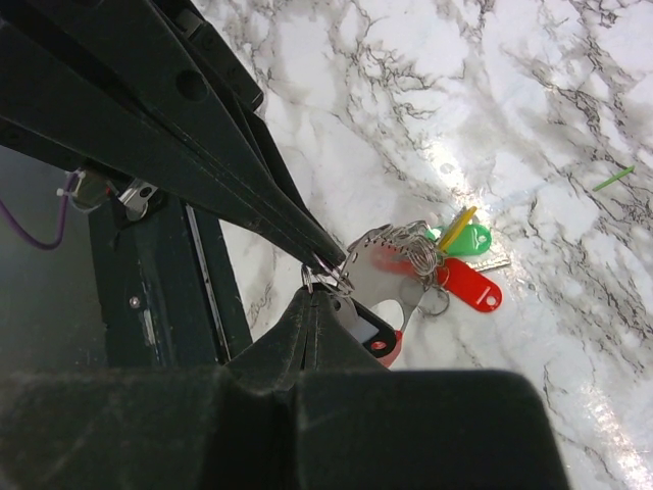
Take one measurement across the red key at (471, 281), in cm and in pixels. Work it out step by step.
Actual size: about 2.1 cm
Opposite edges: (461, 298), (478, 272)
Size in the image = sqrt((478 - 461)^2 + (298 - 272)^2) = 31 px
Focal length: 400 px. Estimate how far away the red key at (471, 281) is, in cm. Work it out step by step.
Depth = focal length * actual size / size in the image = 400 * 2.1 / 31 = 27.1 cm
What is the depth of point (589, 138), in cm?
27.4
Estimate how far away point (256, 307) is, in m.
0.346
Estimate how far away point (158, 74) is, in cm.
11.3
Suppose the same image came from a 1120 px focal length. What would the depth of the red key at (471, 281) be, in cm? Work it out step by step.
Depth = focal length * actual size / size in the image = 1120 * 2.1 / 31 = 75.9 cm
